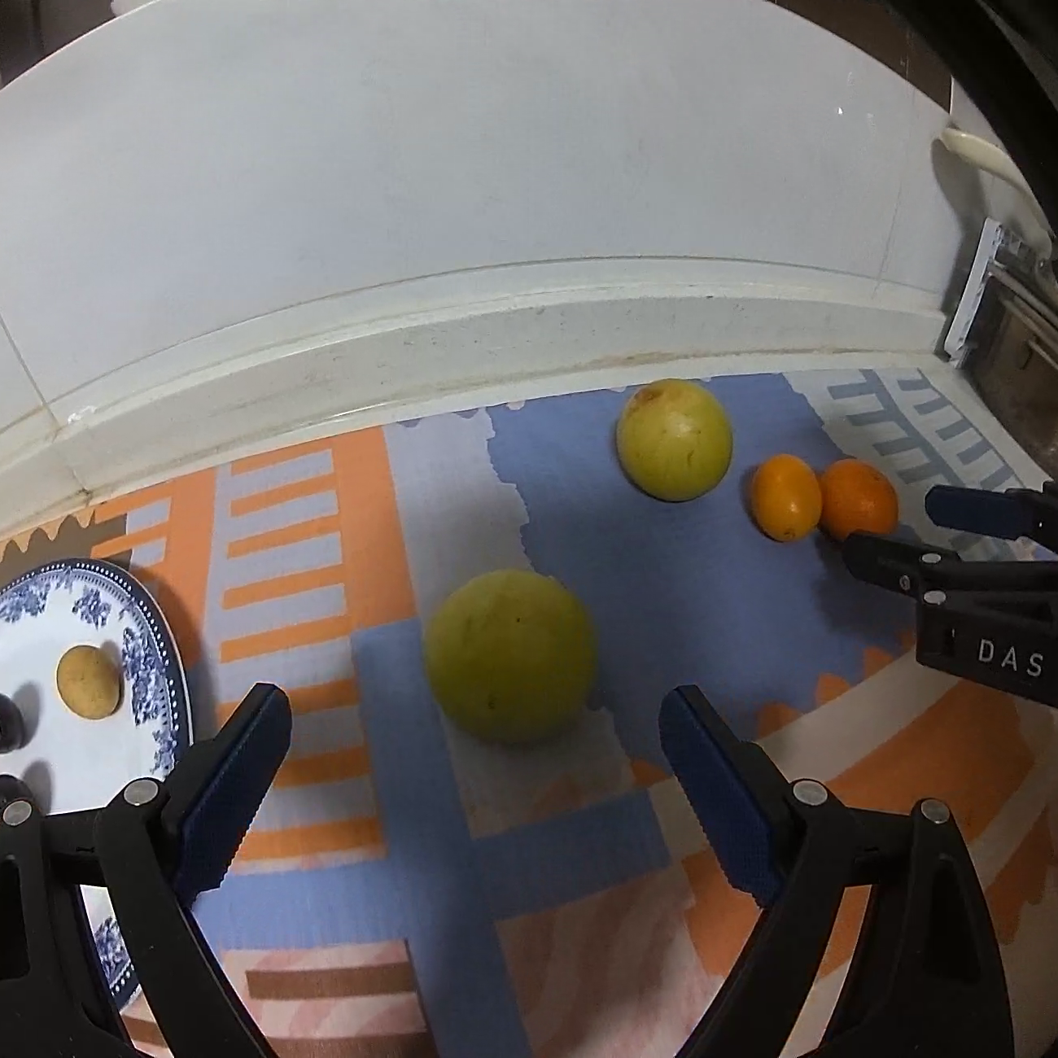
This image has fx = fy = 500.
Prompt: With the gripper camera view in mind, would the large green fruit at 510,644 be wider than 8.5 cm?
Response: No

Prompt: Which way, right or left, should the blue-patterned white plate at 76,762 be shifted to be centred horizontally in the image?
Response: Right

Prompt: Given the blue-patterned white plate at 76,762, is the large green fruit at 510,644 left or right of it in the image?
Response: Right

